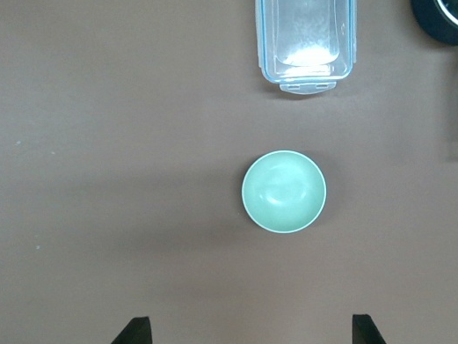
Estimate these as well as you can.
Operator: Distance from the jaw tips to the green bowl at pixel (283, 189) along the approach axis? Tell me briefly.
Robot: Still 422 millimeters.
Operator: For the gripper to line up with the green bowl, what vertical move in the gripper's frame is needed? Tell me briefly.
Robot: Approximately 25 millimeters up.
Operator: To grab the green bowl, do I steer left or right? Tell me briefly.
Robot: Right, that's it.
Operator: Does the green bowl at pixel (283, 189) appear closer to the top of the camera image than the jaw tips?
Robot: Yes.
